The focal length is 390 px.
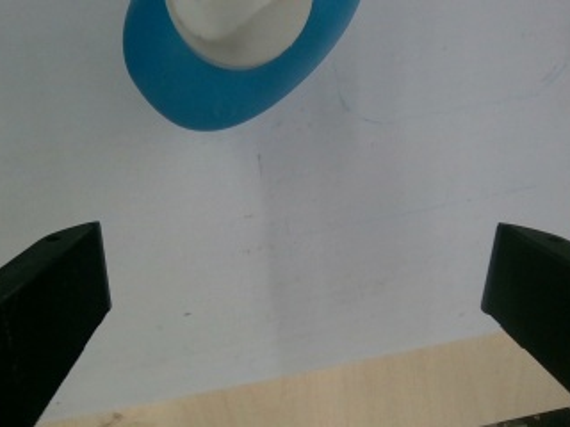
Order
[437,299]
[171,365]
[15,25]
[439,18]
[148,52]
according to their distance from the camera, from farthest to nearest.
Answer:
[437,299] > [171,365] > [439,18] > [15,25] > [148,52]

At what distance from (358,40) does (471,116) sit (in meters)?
0.102

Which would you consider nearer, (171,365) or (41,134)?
(41,134)

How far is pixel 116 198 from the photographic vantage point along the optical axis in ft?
0.875

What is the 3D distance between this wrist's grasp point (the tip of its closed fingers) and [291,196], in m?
0.176

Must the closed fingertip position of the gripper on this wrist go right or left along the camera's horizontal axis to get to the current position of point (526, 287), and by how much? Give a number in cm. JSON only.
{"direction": "right", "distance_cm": 5.2}

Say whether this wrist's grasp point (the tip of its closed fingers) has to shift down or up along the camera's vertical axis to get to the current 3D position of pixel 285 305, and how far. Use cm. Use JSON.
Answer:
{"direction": "down", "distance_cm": 6.6}

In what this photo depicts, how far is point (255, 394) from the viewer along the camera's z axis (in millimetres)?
324

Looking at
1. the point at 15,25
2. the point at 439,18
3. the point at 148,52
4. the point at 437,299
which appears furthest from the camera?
the point at 437,299

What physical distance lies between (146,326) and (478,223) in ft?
0.893

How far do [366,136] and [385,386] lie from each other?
8.53 inches

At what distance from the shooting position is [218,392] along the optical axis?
0.317 meters

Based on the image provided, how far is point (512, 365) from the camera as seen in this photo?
1.168 ft

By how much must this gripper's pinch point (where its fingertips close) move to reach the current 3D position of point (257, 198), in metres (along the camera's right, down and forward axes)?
(-0.021, -0.017, 0.171)

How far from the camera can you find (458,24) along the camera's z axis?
0.278m

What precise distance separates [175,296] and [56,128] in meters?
0.145

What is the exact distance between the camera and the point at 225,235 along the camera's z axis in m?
0.286

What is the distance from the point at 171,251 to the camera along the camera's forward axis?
282 millimetres

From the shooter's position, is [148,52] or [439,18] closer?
[148,52]

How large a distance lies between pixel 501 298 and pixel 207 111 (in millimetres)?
91

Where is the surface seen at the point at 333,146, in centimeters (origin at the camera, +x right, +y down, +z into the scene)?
(3.5, -4.8, 28.4)

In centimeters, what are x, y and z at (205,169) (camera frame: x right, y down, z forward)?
(-5.7, -3.1, 27.3)

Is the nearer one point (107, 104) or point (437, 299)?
point (107, 104)

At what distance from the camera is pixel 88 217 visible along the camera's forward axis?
0.874ft

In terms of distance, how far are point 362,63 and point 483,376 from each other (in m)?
0.289

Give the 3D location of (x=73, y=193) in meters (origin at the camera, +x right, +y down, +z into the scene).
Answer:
(-0.148, -0.014, 0.261)

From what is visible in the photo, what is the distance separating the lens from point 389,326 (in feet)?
1.072
